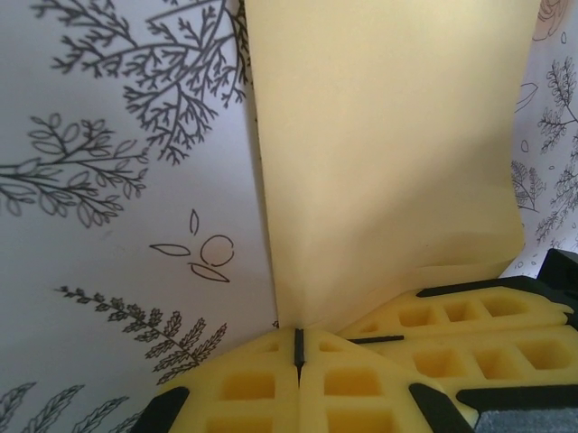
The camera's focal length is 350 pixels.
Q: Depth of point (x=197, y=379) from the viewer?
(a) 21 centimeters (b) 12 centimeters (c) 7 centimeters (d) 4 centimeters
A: (c) 7 centimeters
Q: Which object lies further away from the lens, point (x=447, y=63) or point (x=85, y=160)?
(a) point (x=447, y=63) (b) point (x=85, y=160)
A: (a) point (x=447, y=63)
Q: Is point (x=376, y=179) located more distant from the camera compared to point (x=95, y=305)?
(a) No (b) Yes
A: (b) Yes
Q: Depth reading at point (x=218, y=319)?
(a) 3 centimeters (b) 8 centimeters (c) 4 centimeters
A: (b) 8 centimeters
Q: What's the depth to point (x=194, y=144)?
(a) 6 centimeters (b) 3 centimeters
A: (a) 6 centimeters
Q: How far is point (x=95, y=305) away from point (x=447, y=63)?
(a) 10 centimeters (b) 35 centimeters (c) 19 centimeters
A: (a) 10 centimeters
